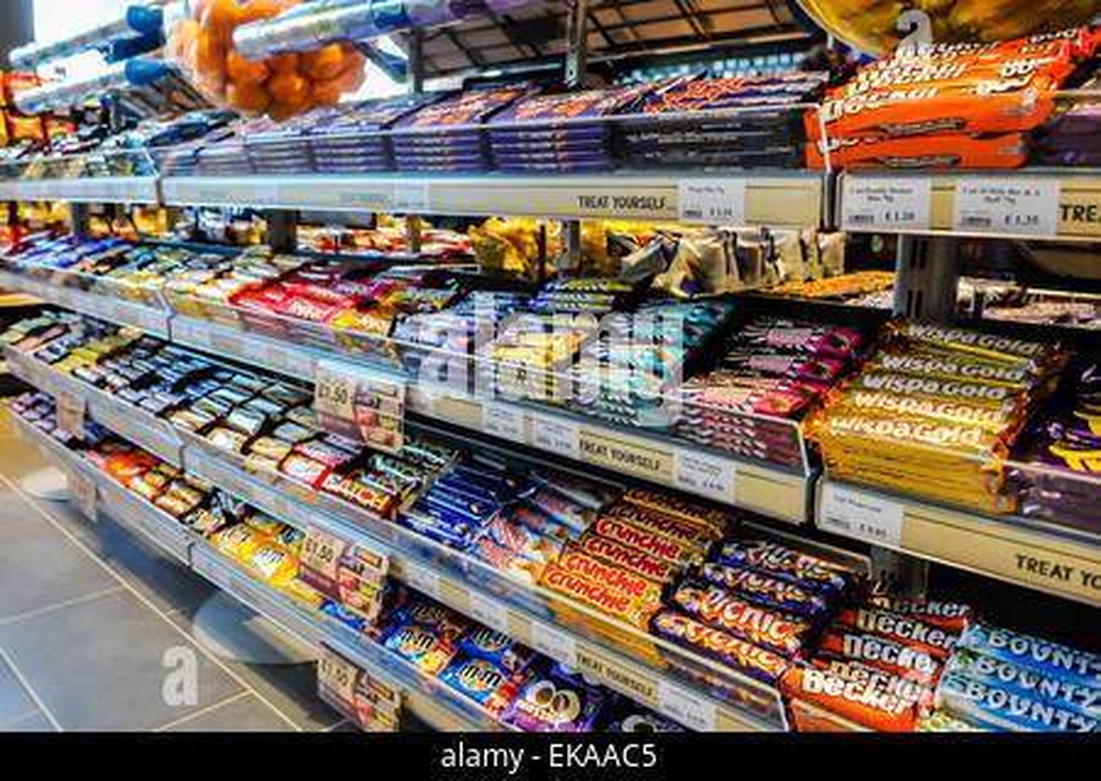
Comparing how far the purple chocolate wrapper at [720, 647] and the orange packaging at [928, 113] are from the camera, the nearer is the orange packaging.
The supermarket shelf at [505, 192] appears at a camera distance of 996 mm.
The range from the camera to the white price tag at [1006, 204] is 715 mm.
